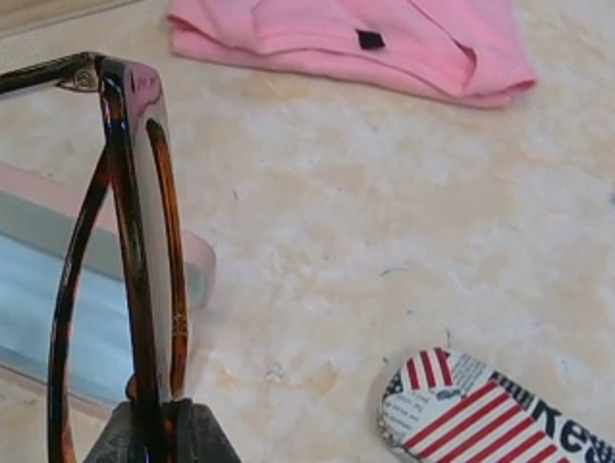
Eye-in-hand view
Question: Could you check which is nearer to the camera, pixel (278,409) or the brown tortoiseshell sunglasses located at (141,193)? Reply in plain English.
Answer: In the comparison between pixel (278,409) and the brown tortoiseshell sunglasses located at (141,193), the closer to the camera is the brown tortoiseshell sunglasses located at (141,193).

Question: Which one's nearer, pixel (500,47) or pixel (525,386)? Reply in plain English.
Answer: Between pixel (500,47) and pixel (525,386), the lens is nearest to pixel (525,386).

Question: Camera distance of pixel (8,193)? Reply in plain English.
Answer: The distance from the camera to pixel (8,193) is 13 inches.

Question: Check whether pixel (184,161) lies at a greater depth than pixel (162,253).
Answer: yes

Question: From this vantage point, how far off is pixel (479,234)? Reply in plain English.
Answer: Along the camera's viewing axis, pixel (479,234) is 19 inches out.

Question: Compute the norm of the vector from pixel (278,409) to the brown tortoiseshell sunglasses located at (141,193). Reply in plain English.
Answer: The vector from pixel (278,409) to the brown tortoiseshell sunglasses located at (141,193) has a length of 12 inches.

